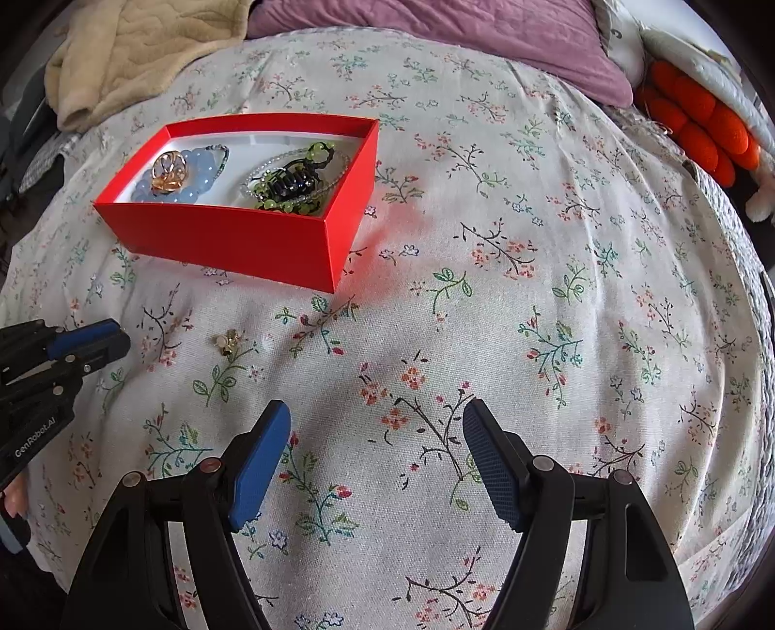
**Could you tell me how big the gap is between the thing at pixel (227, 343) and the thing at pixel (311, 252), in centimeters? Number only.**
3.1

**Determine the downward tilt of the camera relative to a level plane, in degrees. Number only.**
64

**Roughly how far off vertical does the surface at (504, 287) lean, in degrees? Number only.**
90

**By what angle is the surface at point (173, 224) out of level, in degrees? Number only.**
87

